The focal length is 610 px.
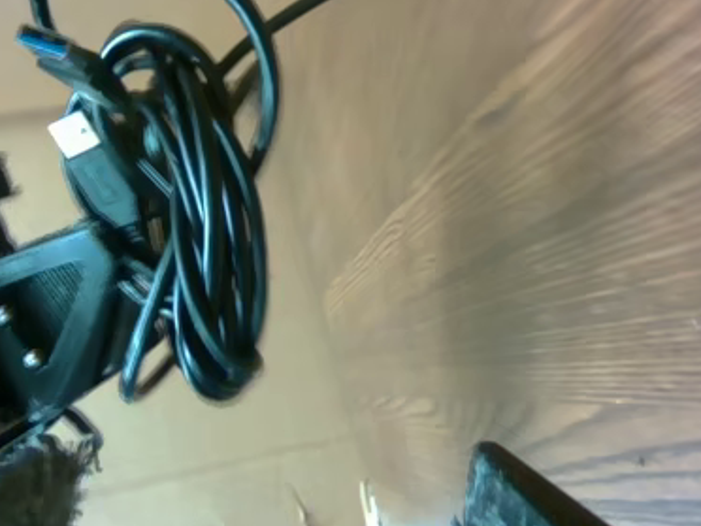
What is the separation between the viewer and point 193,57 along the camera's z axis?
6.57 inches

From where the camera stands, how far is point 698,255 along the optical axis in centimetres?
22.1

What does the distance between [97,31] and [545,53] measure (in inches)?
26.97

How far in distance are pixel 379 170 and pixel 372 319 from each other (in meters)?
0.208

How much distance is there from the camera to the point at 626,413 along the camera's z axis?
282 millimetres

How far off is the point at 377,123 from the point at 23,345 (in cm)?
36.5

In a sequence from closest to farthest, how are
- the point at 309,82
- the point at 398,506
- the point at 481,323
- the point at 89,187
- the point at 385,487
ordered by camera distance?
the point at 89,187 → the point at 481,323 → the point at 309,82 → the point at 398,506 → the point at 385,487

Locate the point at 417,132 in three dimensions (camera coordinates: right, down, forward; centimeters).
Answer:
(4.6, -9.2, 43.6)

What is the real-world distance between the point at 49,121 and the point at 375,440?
2.418 feet

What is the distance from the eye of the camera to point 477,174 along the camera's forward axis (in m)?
0.364

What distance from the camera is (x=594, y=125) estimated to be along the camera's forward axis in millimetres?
256

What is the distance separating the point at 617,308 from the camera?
0.884 ft

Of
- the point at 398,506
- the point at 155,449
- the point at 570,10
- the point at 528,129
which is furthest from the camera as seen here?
the point at 155,449

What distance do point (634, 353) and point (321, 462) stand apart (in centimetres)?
76.7

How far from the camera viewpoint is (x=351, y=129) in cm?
60.3

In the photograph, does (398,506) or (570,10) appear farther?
(398,506)

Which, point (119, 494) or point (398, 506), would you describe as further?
point (119, 494)

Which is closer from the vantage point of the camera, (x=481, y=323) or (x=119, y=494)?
(x=481, y=323)

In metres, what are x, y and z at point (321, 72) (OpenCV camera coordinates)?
(-0.033, -0.207, 0.661)

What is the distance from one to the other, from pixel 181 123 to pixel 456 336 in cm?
32.3

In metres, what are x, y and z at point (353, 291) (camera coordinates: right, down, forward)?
(0.001, 0.034, 0.760)

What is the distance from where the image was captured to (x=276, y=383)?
0.974 metres

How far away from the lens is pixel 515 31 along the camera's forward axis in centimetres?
29.2
